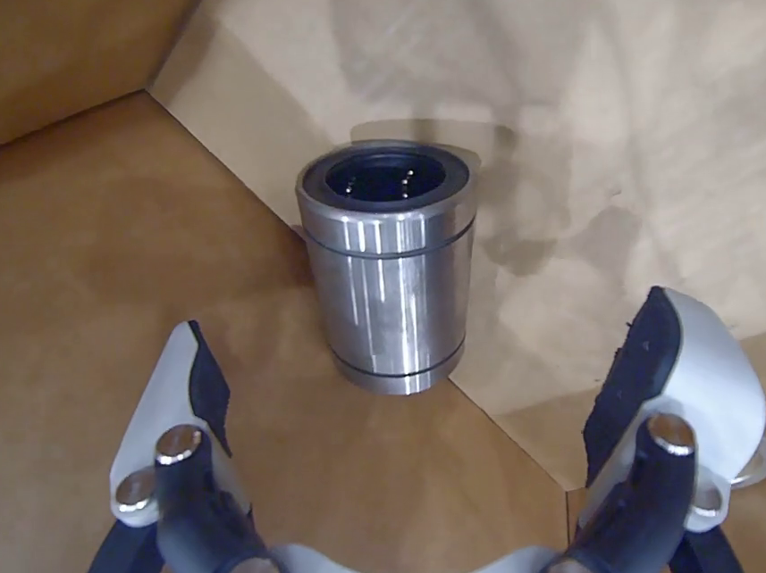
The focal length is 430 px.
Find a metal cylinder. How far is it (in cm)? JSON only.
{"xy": [387, 209], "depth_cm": 10.9}
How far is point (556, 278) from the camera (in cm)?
16.2
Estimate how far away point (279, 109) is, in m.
0.14
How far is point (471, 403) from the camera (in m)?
0.22
